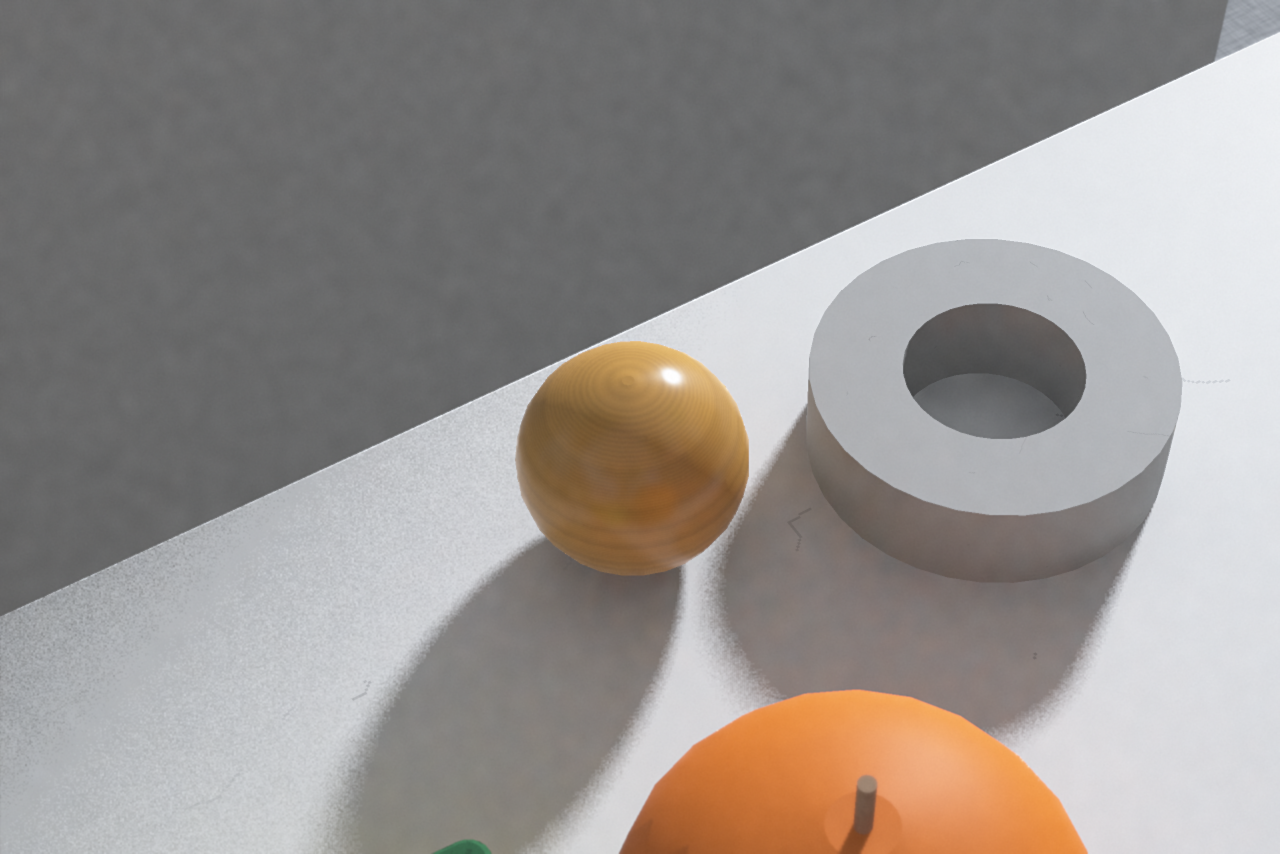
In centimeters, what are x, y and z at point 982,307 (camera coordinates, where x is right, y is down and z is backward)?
(6.2, -2.2, -38.2)

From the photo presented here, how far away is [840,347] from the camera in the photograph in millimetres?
376

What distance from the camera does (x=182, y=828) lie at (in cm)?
33.9

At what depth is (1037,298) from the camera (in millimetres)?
382

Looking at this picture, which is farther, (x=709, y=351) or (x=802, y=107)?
(x=802, y=107)

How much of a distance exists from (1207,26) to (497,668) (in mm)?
732

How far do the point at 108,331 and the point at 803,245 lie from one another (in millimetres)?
323

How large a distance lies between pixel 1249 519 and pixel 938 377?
2.43 inches

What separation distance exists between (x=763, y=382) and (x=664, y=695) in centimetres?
7.2

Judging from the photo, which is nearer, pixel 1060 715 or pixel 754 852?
pixel 754 852

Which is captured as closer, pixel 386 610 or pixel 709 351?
pixel 386 610

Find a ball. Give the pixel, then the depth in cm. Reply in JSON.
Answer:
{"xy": [632, 458], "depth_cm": 34.0}

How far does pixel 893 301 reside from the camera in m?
0.38

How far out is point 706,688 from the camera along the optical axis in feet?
1.16

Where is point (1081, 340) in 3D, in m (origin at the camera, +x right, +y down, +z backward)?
(0.078, -0.015, -0.375)

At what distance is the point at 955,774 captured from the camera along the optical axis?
0.27 meters

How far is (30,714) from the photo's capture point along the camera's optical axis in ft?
1.16

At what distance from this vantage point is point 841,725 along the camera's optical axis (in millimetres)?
278
